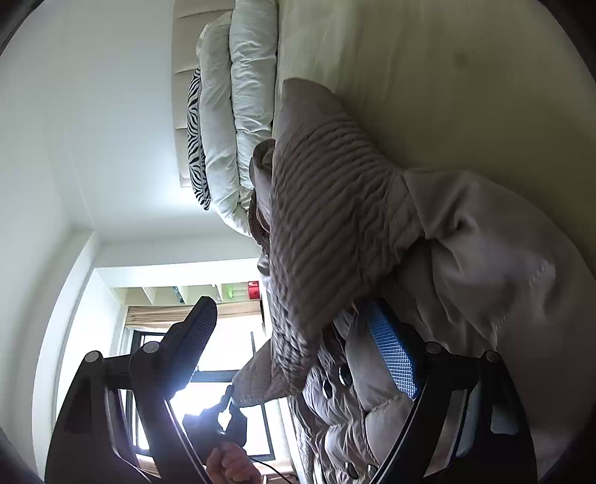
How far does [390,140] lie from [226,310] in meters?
2.559

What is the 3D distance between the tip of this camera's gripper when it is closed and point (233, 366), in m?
2.541

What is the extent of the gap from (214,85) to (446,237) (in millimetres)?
766

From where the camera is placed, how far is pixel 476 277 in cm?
7.5

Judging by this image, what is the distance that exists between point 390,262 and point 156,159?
206.6 cm

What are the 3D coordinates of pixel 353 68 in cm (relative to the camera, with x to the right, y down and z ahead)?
(6.1, -16.7, 17.4)

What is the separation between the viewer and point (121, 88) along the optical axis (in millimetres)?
1141

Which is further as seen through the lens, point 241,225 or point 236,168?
point 241,225

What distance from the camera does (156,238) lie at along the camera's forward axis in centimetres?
216.4

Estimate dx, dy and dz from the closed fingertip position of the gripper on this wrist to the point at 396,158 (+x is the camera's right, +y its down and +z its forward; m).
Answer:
(0.075, -0.095, 0.018)

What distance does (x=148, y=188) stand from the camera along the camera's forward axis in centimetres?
179.2

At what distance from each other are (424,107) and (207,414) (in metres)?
0.490

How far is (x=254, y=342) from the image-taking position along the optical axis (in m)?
2.410

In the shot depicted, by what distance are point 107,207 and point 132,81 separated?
1.281 metres

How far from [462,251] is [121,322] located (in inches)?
121.36

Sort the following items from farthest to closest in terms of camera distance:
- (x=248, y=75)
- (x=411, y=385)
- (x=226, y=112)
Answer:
(x=226, y=112) > (x=248, y=75) > (x=411, y=385)

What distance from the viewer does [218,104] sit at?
63.2 centimetres

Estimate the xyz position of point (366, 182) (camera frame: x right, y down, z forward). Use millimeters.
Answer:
(43, -32, 123)

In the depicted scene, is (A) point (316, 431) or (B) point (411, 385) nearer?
(B) point (411, 385)

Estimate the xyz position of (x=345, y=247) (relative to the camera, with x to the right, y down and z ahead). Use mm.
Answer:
(29, 5, 120)

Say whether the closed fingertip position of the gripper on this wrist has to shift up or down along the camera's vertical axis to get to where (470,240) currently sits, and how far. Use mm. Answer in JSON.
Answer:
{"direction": "up", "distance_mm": 36}

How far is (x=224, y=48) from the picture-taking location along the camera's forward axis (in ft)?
1.685

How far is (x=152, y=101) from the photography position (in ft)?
4.297

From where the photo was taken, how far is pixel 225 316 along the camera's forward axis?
2363 millimetres

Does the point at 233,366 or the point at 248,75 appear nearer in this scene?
the point at 248,75

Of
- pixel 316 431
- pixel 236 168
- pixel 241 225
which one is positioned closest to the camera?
pixel 316 431

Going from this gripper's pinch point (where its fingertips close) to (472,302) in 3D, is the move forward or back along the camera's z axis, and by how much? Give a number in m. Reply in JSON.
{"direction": "back", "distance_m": 0.051}
